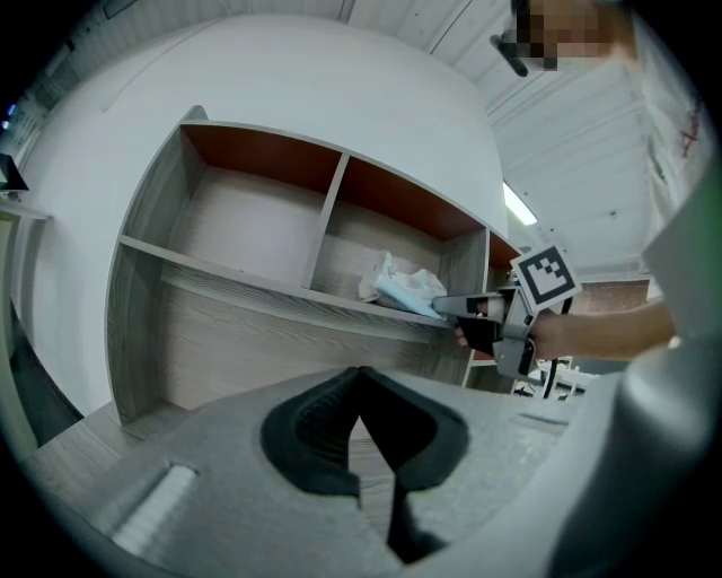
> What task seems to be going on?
Picking or placing an item on a shelf
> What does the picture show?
A wrist-camera view of a wood-grain shelf unit against a white wall, with a hand-held gripper reaching toward a pale blue and white item in one compartment.
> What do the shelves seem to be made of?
They seem to be made of wood or wood-effect board.
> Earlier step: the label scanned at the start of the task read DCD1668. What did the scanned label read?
DCD1668
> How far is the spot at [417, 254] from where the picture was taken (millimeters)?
Approximately 397 mm.
